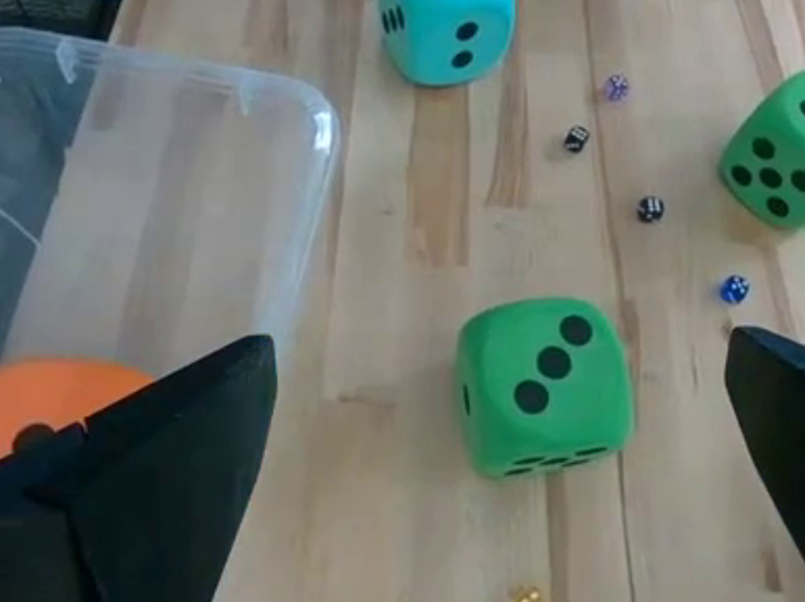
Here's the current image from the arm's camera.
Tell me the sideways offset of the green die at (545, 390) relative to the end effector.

Maybe 3.4 cm right.

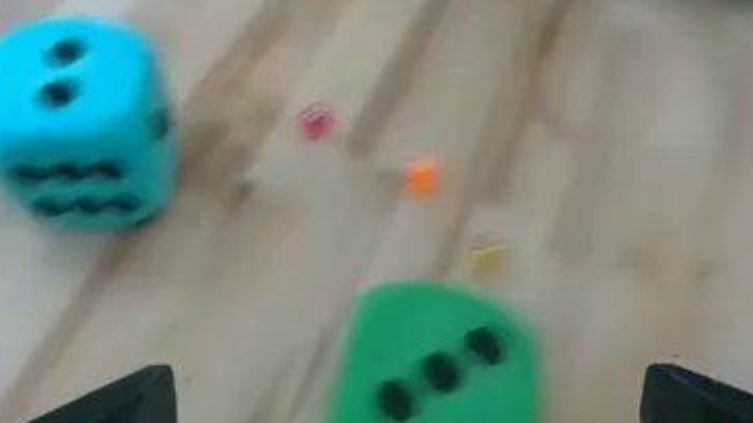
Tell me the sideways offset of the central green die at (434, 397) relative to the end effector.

Maybe 1.9 cm right.

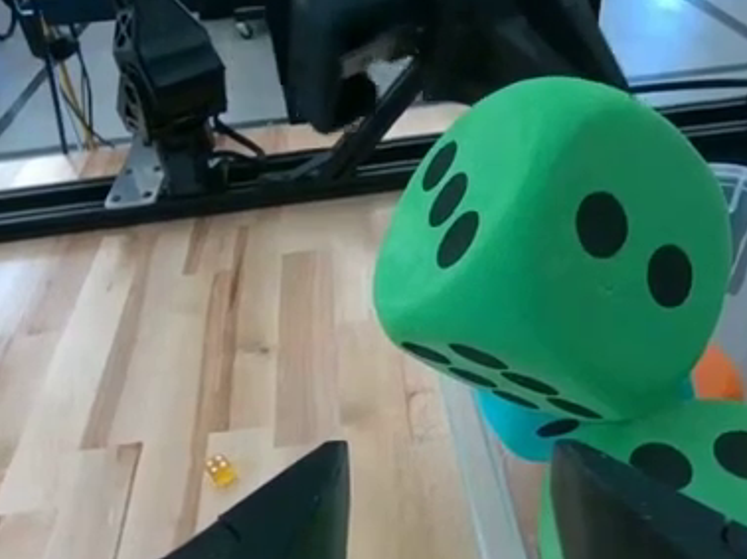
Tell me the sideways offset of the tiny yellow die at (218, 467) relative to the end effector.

Maybe 12.2 cm left.

